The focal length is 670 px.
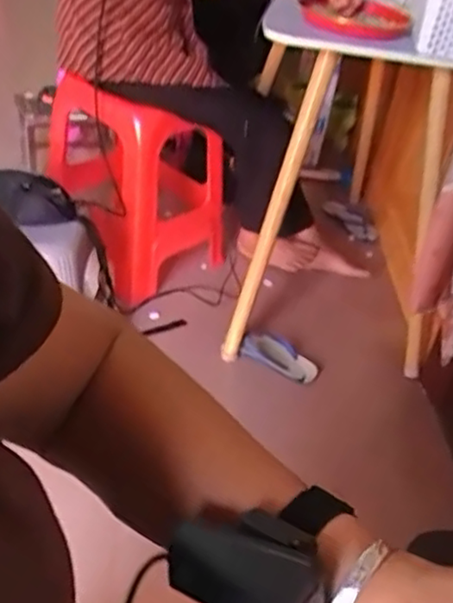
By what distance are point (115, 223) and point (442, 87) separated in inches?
30.58

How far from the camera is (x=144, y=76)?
148.3 cm

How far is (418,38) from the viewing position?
1325 mm

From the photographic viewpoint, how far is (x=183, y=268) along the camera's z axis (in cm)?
188.6

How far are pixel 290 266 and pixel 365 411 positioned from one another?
452 mm

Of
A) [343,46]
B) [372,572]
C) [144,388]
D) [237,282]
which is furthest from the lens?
[237,282]

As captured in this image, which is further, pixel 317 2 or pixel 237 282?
pixel 237 282

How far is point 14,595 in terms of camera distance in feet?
0.698

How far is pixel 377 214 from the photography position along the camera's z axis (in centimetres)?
227.4

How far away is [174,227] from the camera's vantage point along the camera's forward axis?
1879 mm

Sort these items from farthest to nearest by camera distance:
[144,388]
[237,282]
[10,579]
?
[237,282] > [144,388] > [10,579]

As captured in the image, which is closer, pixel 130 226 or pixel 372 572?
pixel 372 572

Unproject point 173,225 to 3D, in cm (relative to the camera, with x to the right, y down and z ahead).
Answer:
(-14.3, -20.3, 188.2)

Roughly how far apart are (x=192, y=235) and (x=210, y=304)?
7.57 inches

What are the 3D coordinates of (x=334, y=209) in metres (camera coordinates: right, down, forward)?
(0.376, -0.315, 2.389)

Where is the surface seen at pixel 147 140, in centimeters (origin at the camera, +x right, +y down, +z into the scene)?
(-18.1, -36.5, 160.2)

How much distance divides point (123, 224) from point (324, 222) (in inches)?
35.39

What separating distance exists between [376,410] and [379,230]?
800 mm

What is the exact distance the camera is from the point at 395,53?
1.321 m

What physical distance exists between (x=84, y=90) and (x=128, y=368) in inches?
59.80

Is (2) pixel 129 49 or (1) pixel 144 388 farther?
(2) pixel 129 49

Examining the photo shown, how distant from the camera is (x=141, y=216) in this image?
161.3 centimetres

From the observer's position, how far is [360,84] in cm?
250.1
